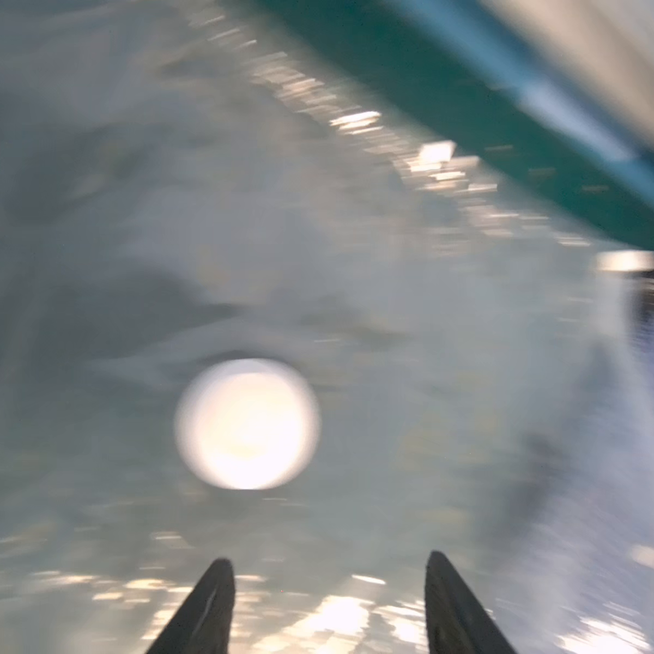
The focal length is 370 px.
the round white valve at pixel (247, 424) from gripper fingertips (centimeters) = 7.3
